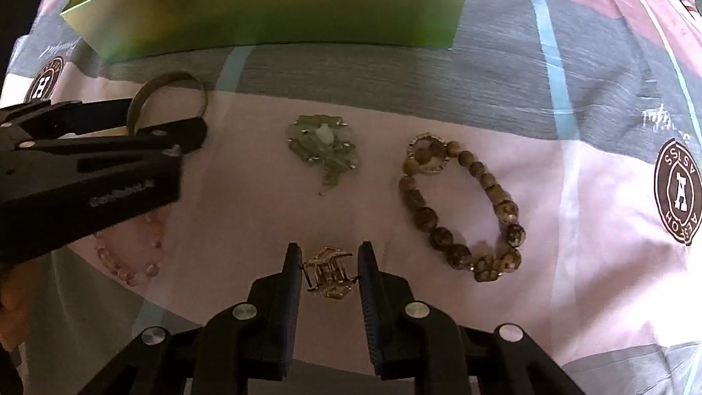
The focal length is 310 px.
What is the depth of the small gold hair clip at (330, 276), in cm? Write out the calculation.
Physical size ≈ 2.2 cm
Edges: (324, 247), (335, 299)
Size in pixels = √((335 - 324)² + (299 - 247)²) = 53 px
Depth = focal length · physical size / size in pixels = 310 · 2.2 / 53 = 12.9 cm
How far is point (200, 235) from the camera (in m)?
0.15
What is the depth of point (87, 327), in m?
0.13
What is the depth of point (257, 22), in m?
0.17
